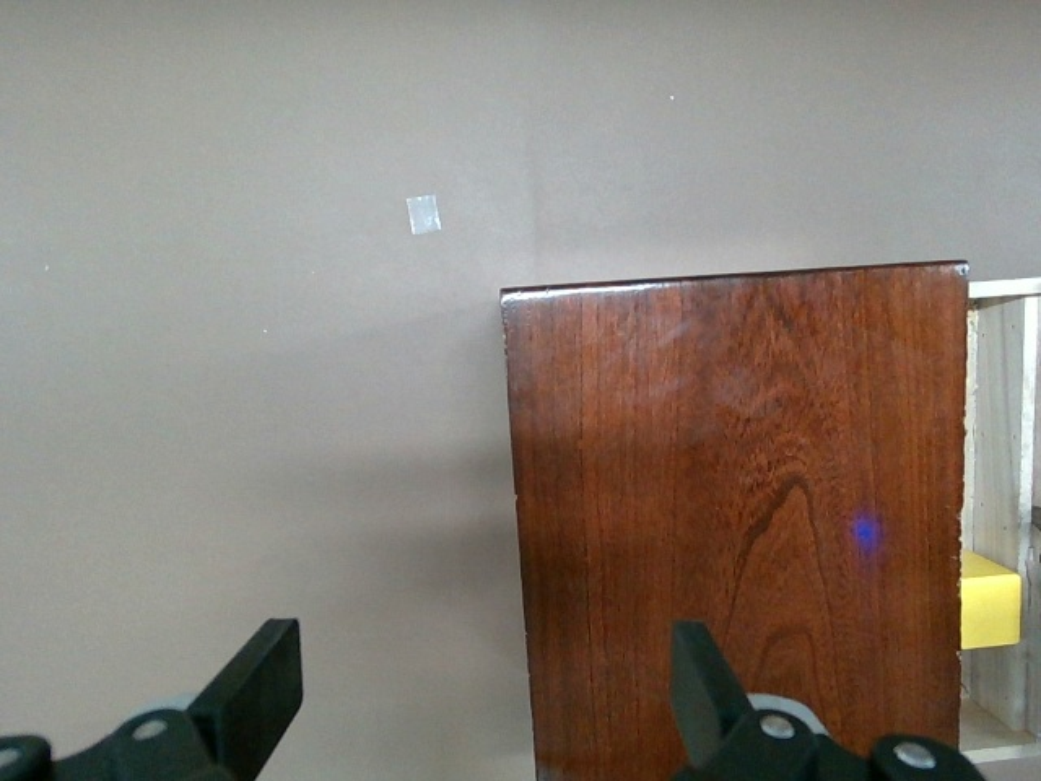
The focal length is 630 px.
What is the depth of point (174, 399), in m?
0.540
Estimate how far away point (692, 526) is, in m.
0.352
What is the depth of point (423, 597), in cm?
57.0
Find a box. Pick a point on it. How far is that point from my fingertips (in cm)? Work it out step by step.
Where the fingertips would meet: pixel (485, 636), depth: about 16.4 cm
Box: pixel (732, 521), depth: about 35.2 cm
Ahead = object depth - fingertip depth = 35.2 - 16.4 = 18.8 cm
Right of the fingertips: about 12.6 cm
Down from the fingertips: about 0.7 cm
Straight-line distance = sqrt(ahead^2 + right^2 + down^2) = sqrt(18.8^2 + 12.6^2 + 0.7^2) = 22.6 cm
